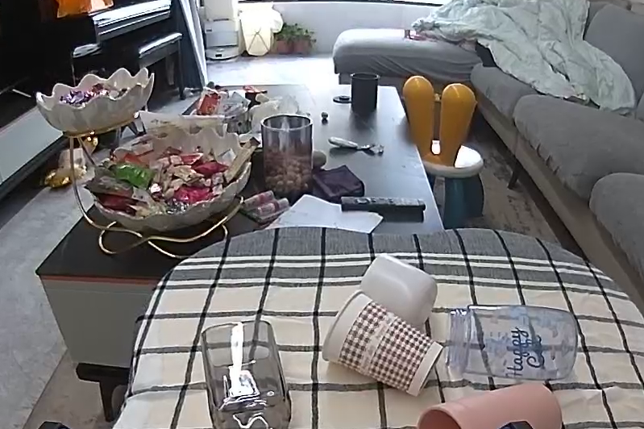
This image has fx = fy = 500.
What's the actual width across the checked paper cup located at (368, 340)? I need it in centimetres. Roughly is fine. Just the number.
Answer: 6
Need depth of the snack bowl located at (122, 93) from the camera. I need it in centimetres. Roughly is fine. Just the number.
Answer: 66
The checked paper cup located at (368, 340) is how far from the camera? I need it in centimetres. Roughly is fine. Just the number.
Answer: 42
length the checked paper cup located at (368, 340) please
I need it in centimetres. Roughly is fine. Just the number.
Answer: 9
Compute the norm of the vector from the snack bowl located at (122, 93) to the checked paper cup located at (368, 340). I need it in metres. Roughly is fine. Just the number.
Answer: 0.51
